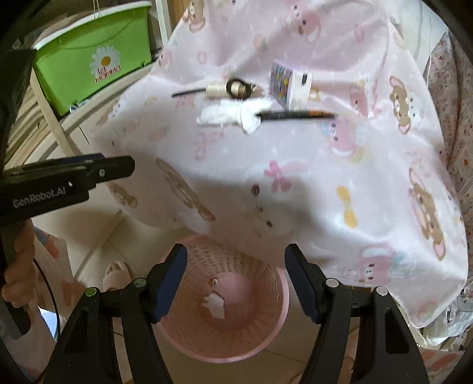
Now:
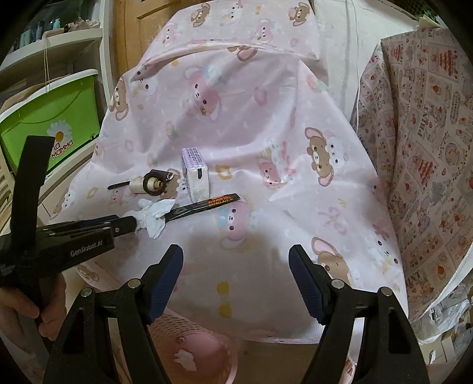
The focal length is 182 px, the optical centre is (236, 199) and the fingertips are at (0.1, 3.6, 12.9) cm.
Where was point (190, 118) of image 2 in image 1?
[285, 34]
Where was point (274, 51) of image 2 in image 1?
[371, 2]
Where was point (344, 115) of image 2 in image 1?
[422, 77]
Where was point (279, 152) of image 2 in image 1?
[371, 87]
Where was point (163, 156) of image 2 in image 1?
[244, 69]
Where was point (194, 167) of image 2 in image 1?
[300, 71]
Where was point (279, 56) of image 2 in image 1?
[375, 7]
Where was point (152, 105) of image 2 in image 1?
[239, 18]
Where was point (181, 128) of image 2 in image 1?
[273, 42]
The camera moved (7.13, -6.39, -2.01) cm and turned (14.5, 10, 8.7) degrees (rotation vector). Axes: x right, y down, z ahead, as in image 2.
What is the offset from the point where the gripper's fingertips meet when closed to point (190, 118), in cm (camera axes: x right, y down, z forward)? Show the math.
In image 1: (285, 34)
Lens distortion: too large to triangulate
Depth by eye ≈ 24.7 cm
Right of the camera ≈ -6.9 cm
Down from the camera ≈ -12.1 cm
Offset = (right, down, depth) - fingertips = (-6.9, -12.1, 24.7) - (0.1, 3.6, 12.9) = (-7.0, -15.7, 11.8) cm
Between the fingers? no
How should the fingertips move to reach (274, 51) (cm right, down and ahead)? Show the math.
In image 1: (371, 2)
Lens distortion: too large to triangulate
Depth by eye ≈ 17.9 cm
Right of the camera ≈ 5.1 cm
Down from the camera ≈ -19.7 cm
Offset = (right, down, depth) - fingertips = (5.1, -19.7, 17.9) - (0.1, 3.6, 12.9) = (5.0, -23.3, 5.0) cm
Between the fingers? no
